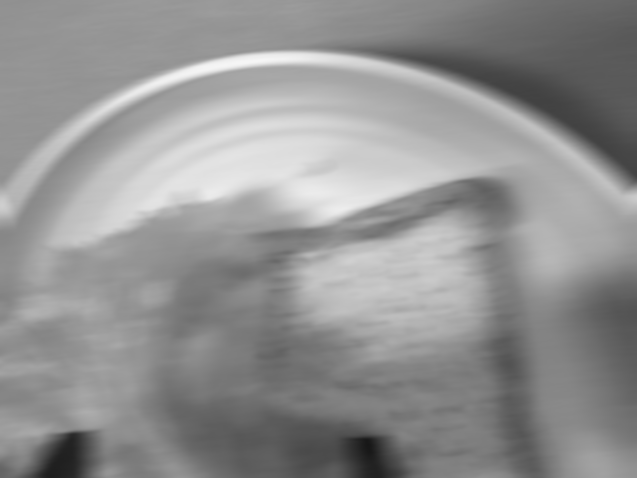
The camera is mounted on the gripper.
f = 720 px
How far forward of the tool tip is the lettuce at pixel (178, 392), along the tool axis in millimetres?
6 millimetres

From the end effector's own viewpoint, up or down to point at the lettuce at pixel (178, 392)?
up

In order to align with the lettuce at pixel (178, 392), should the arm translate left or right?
left

